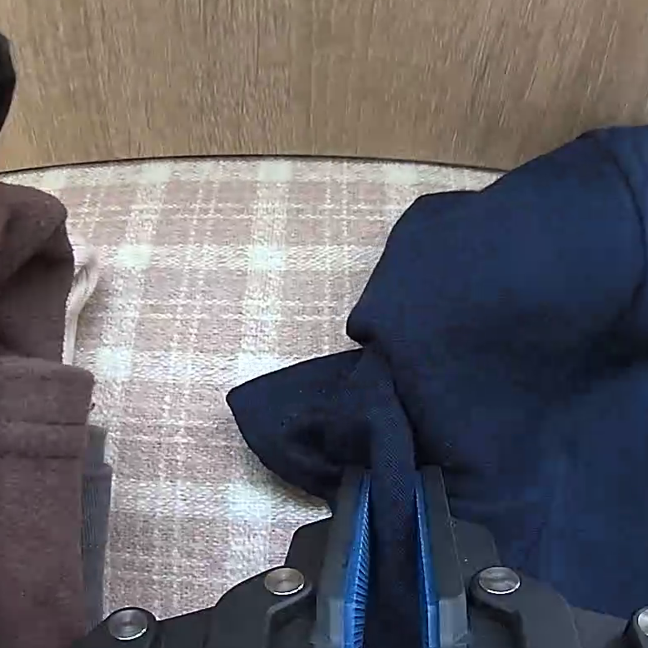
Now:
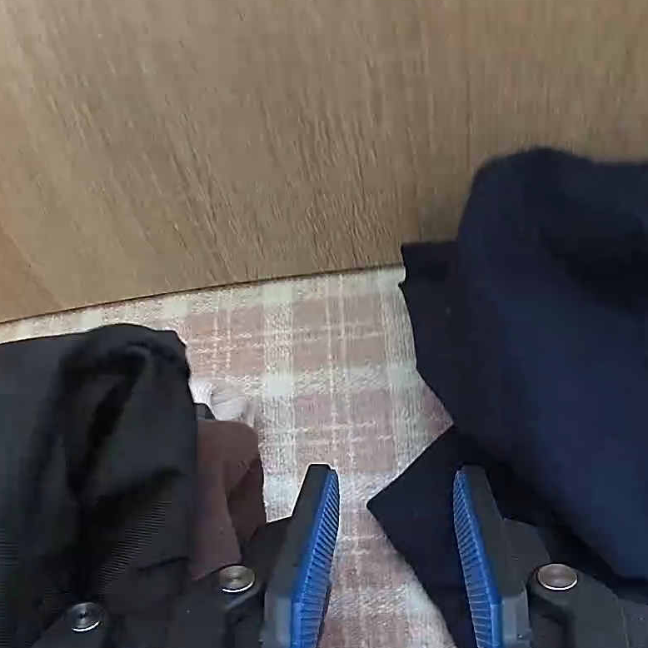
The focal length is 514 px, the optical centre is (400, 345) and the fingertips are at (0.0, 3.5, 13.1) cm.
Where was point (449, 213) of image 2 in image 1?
[341, 100]
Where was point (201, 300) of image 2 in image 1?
[81, 174]
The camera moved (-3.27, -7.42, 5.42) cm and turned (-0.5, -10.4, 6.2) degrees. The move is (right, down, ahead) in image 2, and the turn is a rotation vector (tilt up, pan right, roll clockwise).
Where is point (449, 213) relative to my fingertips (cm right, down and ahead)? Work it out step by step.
In image 1: (341, 100)
Lens distortion: too large to triangulate
Depth ≈ 21.8 cm
Right of the camera = (x − centre x) × depth ÷ focal length = (449 − 400) × 21.8 ÷ 514 = 2.1 cm
Down from the camera = (y − centre y) × depth ÷ focal length = (213 − 345) × 21.8 ÷ 514 = -5.6 cm
Offset = (right, down, depth) − fingertips = (2.1, -5.6, 21.8) − (0.0, 3.5, 13.1) = (2.1, -9.1, 8.7) cm
Is that point where the fingertips would close? no
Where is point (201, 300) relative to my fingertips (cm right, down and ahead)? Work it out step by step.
In image 1: (81, 174)
Lens distortion: too large to triangulate
Depth ≈ 25.0 cm
Right of the camera ≈ -10.2 cm
Down from the camera ≈ -2.3 cm
Offset = (right, down, depth) − fingertips = (-10.2, -2.3, 25.0) − (0.0, 3.5, 13.1) = (-10.2, -5.8, 11.9) cm
Is that point where the fingertips would close? no
